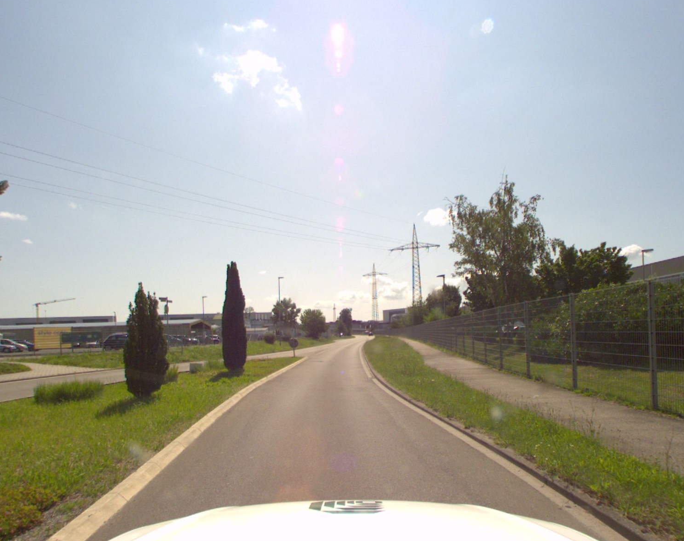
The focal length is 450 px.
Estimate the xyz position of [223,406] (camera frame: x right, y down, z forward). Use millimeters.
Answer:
(-2457, 2790, 8988)

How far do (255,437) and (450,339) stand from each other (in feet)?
71.6

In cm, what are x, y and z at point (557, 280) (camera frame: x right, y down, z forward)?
(1908, 101, 3976)

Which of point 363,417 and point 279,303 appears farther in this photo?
point 279,303

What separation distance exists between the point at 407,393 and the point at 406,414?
2.28m

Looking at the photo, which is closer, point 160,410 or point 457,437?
point 457,437

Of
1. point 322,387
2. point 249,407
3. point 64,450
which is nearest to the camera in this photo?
point 64,450

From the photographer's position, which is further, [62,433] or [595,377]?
[595,377]

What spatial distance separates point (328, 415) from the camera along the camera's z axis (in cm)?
823

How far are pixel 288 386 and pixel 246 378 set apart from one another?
265 cm

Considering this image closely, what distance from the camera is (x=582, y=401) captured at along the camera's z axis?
821cm

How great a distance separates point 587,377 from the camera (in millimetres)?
10752

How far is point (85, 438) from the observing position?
21.0ft

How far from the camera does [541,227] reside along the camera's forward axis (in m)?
22.9

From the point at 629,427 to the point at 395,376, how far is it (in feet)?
25.0

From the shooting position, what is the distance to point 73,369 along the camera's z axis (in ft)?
67.5

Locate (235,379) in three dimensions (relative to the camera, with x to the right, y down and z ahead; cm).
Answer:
(-350, 353, 1436)

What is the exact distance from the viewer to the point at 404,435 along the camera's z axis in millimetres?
6200

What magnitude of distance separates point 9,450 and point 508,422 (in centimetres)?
692

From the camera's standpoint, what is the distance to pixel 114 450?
5.43 metres

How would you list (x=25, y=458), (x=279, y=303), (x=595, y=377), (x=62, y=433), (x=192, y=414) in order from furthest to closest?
1. (x=279, y=303)
2. (x=595, y=377)
3. (x=192, y=414)
4. (x=62, y=433)
5. (x=25, y=458)

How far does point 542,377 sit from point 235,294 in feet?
36.5

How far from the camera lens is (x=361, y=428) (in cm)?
702
